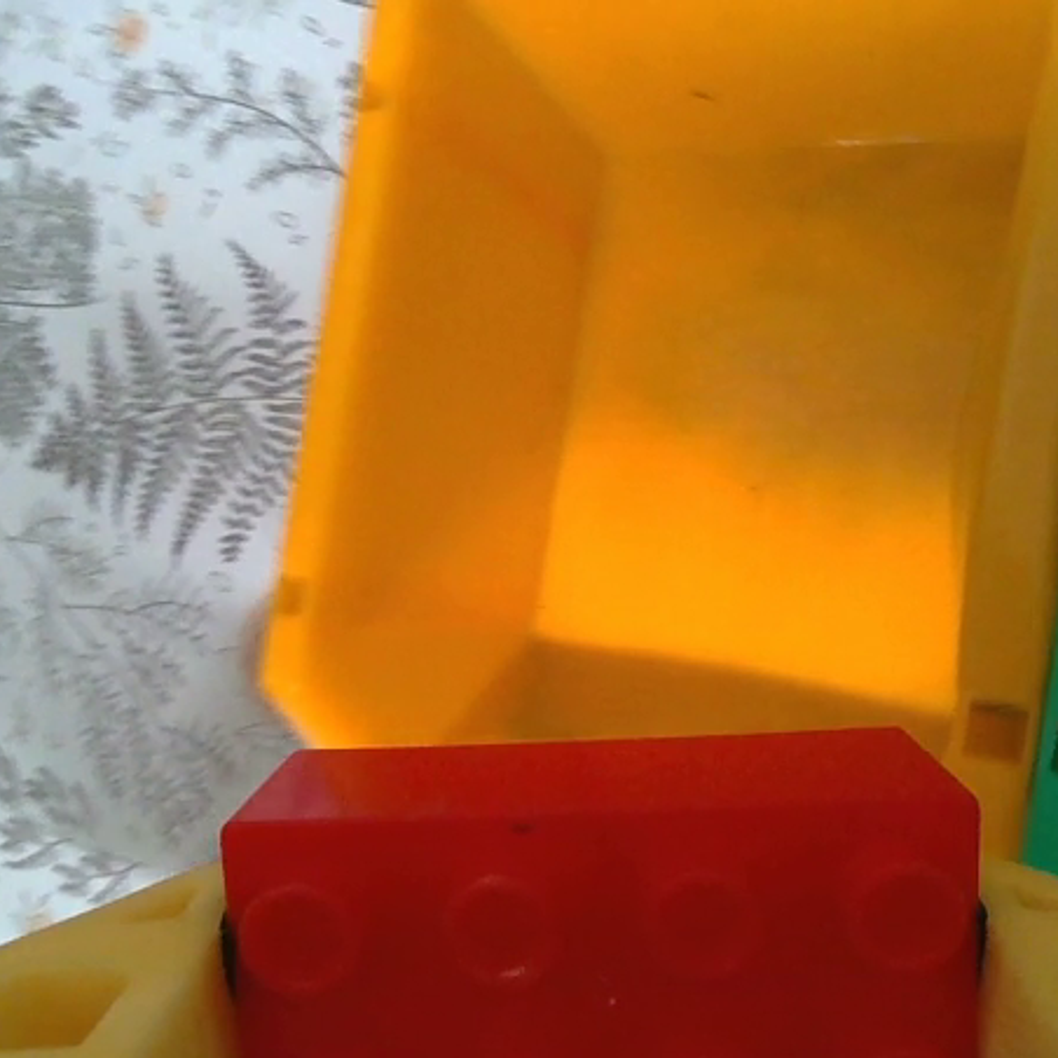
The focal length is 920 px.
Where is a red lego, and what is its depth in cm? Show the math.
Position in the image: (694, 930)
Opposite edges: (230, 926), (977, 926)
Size in the image = 977 − 230 = 747 px
Actual size ≈ 5.9 cm
Distance = focal length × actual size / size in the image = 920 × 5.9 / 747 = 7.3 cm
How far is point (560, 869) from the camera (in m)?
0.071
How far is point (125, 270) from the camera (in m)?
0.302
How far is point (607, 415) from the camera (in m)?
0.220
